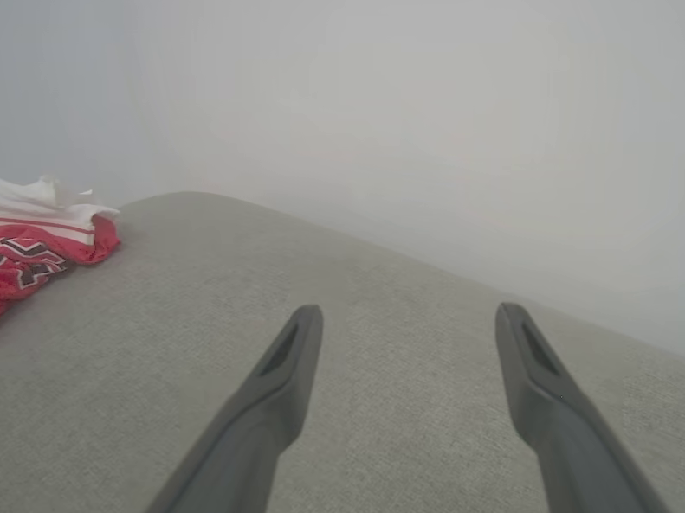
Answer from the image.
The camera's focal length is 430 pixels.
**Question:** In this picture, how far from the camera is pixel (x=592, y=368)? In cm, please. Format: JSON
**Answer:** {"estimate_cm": 32.4}

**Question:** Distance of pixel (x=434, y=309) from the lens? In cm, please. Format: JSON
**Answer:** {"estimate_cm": 38.8}

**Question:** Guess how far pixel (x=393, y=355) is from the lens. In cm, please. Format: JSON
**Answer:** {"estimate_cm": 33.7}

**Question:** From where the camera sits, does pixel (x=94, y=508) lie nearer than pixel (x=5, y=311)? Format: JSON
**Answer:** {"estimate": true}

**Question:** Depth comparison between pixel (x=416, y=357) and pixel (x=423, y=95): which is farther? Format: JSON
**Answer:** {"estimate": "pixel (x=423, y=95)"}

